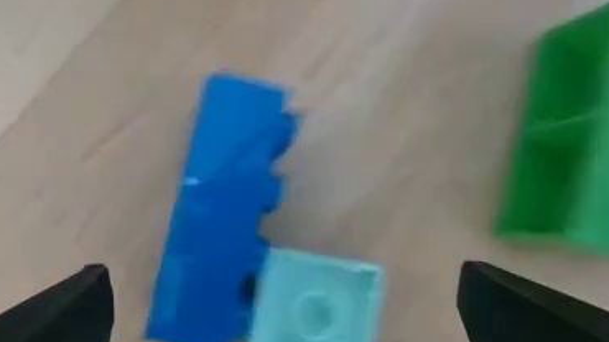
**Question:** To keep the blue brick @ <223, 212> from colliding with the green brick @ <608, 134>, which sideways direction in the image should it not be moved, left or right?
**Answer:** right

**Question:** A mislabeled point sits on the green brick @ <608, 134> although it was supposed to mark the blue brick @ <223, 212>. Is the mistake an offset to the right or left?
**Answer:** right

